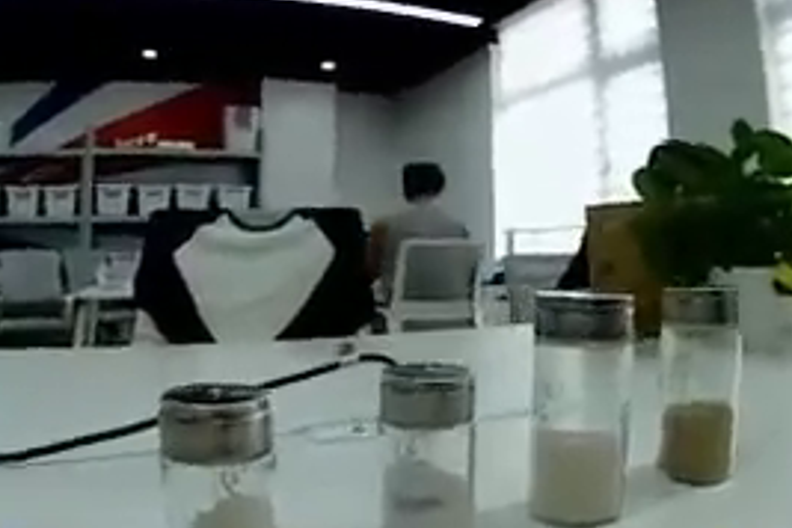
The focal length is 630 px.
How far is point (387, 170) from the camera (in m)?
5.62
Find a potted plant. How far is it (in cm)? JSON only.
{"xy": [751, 212], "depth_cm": 82.5}
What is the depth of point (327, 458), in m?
0.44
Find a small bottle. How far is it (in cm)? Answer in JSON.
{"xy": [428, 511], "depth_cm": 27.2}
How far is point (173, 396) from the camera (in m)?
0.23
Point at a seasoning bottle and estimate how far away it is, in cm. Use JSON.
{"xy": [218, 428], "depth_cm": 21.7}
